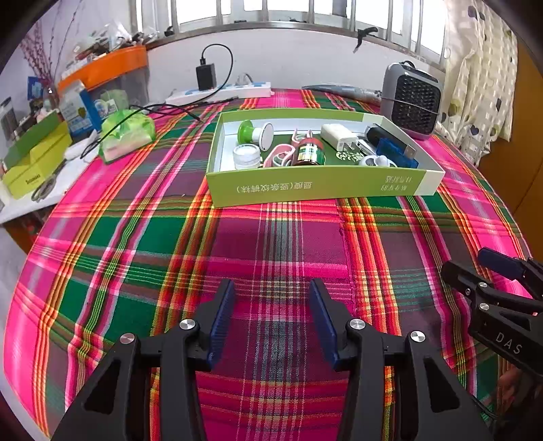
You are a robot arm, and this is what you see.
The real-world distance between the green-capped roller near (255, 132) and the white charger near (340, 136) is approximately 9.9 cm.
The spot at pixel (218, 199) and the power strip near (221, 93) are 36.7 cm apart.
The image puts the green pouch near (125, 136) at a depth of 22.6 cm.
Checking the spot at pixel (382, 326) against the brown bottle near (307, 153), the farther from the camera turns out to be the brown bottle near (307, 153).
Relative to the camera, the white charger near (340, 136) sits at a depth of 21.8 cm.
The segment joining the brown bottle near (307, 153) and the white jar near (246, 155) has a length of 6.1 cm.
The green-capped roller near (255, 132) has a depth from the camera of 21.1 cm.
